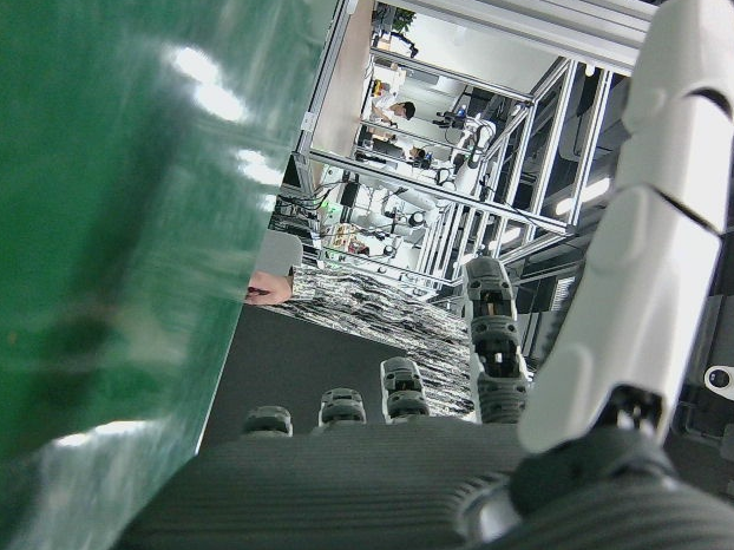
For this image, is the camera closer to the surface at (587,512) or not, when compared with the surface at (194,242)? Yes
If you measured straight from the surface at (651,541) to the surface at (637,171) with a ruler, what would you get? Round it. 5 cm
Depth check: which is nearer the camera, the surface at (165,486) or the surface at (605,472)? The surface at (605,472)
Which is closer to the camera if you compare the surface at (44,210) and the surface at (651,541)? The surface at (651,541)
